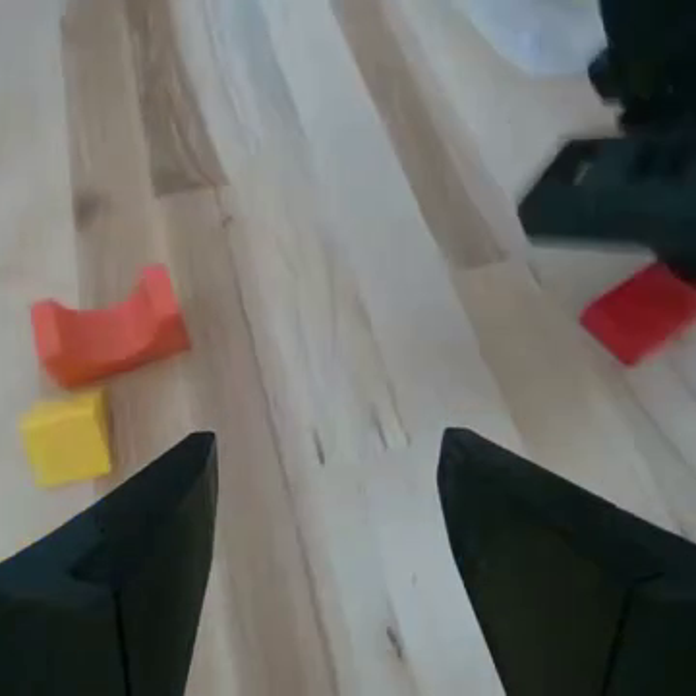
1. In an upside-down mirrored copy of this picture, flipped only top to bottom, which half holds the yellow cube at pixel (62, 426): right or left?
Left.
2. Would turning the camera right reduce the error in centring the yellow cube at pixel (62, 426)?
No.
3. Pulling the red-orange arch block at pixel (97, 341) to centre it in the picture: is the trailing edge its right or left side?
Left.
